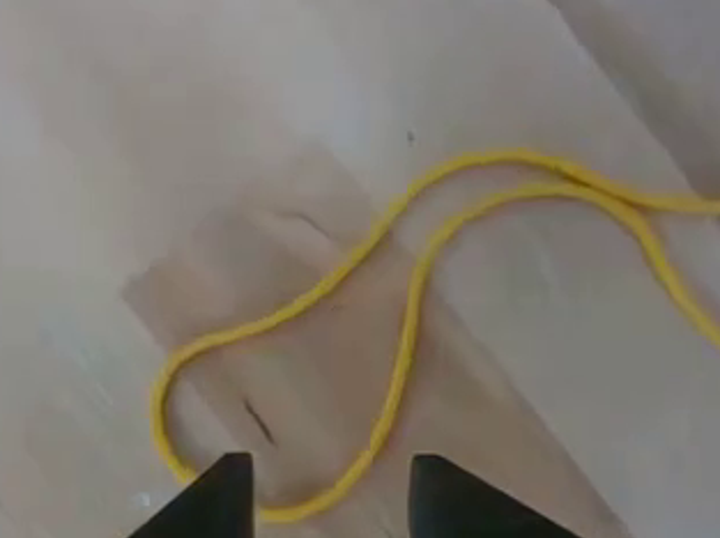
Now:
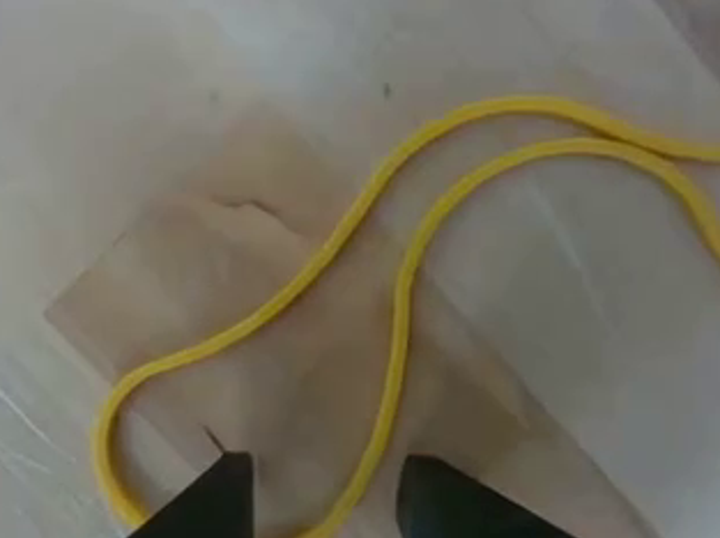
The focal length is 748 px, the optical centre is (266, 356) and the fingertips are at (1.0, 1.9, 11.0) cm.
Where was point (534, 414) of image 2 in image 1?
[516, 403]
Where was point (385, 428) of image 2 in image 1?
[391, 407]
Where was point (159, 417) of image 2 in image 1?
[206, 386]
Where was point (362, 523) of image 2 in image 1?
[367, 488]
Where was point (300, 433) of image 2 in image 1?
[320, 407]
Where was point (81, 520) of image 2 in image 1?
[135, 473]
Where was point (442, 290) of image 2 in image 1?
[445, 296]
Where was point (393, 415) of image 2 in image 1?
[399, 396]
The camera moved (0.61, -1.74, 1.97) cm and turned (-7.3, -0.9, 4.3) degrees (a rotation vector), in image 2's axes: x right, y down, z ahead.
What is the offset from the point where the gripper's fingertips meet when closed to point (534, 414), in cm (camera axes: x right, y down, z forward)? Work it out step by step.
In image 1: (516, 403)
Lens distortion: small
Without the rotation = (516, 403) rotated by (7.3, 0.9, -4.3) degrees = (529, 288)
Shift in y = 288 − 414 = -126 px
Pixels from centre = 288 − 356 = -68 px
Depth = (focal length × move down − pixels from centre × move ahead) ÷ shift = (748 × (-1.74) − (-68) × 1.97) ÷ (-126) = (-1301.52 − (-133.96)) ÷ (-126) = -1167.56 ÷ (-126) = 9.3 cm
Right of the camera = (x − centre x) × depth ÷ focal length = (534 − 266) × 9.3 ÷ 748 = 3.3 cm
Down from the camera = (y − centre y) × depth ÷ focal length = (414 − 356) × 9.3 ÷ 748 = 0.7 cm
Offset = (right, down, depth) − fingertips = (3.3, 0.7, 9.3) − (1.0, 1.9, 11.0) = (2.3, -1.2, -1.7) cm
Between the fingers? maybe
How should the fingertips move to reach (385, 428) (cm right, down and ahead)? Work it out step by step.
In image 1: (391, 407)
Lens distortion: small
Without the rotation = (391, 407) rotated by (7.3, 0.9, -4.3) degrees = (403, 302)
Shift in y = 302 − 428 = -126 px
Pixels from centre = 302 − 356 = -54 px
Depth = (focal length × move down − pixels from centre × move ahead) ÷ shift = (748 × (-1.74) − (-54) × 1.97) ÷ (-126) = (-1301.52 − (-106.38)) ÷ (-126) = -1195.14 ÷ (-126) = 9.5 cm
Right of the camera = (x − centre x) × depth ÷ focal length = (385 − 266) × 9.5 ÷ 748 = 1.5 cm
Down from the camera = (y − centre y) × depth ÷ focal length = (428 − 356) × 9.5 ÷ 748 = 0.9 cm
Offset = (right, down, depth) − fingertips = (1.5, 0.9, 9.5) − (1.0, 1.9, 11.0) = (0.5, -1.0, -1.5) cm
Between the fingers? maybe
